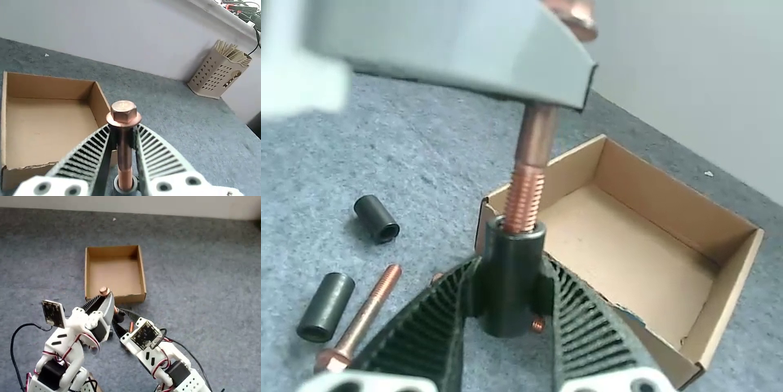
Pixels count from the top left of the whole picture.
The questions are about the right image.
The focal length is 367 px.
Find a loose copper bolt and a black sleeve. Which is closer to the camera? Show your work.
Loose copper bolt: at (362, 317), depth ≈ 20.1 cm
Black sleeve: at (509, 273), depth ≈ 10.7 cm
Compare the depths: 10.7 < 20.1
Answer: black sleeve
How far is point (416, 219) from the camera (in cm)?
27.8
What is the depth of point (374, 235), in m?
0.246
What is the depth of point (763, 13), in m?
0.371
